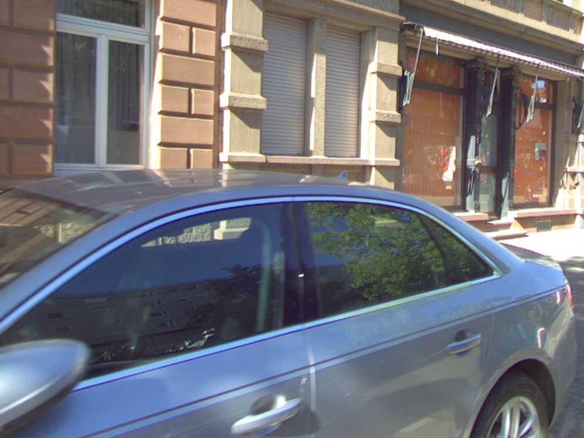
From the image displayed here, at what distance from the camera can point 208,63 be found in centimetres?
759

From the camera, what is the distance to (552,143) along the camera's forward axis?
1407 cm

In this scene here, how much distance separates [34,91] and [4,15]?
80 cm

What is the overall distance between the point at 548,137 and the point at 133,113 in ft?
34.3

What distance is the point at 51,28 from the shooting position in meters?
6.40

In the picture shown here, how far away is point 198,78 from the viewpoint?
7.52 m

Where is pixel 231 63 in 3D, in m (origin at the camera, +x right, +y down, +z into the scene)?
(-0.81, -2.02, 7.73)

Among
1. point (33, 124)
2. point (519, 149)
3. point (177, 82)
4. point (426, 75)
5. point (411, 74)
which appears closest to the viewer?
point (33, 124)

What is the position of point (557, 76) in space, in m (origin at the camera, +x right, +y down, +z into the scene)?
(6.45, -3.33, 13.67)

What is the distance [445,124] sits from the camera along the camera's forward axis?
1155 cm

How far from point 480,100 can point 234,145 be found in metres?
6.00

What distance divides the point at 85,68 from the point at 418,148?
20.6 feet

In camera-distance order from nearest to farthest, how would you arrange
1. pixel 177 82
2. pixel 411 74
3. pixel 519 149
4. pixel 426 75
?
pixel 177 82
pixel 411 74
pixel 426 75
pixel 519 149

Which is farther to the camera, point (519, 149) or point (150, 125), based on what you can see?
point (519, 149)

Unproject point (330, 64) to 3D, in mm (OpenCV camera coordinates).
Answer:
(617, -2400, 9193)

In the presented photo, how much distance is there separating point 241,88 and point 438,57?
5.21 meters

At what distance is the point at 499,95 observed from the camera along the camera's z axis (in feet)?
40.8

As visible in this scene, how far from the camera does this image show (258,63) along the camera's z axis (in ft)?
26.0

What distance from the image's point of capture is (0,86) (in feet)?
20.1

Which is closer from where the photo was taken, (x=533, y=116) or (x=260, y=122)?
(x=260, y=122)

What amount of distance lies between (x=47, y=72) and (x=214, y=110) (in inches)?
83.4

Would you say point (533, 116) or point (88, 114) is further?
point (533, 116)

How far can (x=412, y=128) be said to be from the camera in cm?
1097
